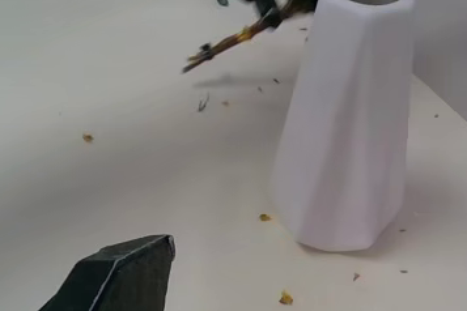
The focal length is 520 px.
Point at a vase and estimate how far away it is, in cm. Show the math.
Pixel: (340, 158)
Edge pixels: (289, 105), (407, 115)
Apparent size = √((407 − 289)² + (115 − 105)²) = 118 px
True size ≈ 6.0 cm
Depth = focal length × true size / apparent size = 520 × 6.0 / 118 = 26.4 cm
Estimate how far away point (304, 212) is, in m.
0.289
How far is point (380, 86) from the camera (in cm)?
23.7
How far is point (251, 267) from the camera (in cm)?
29.7
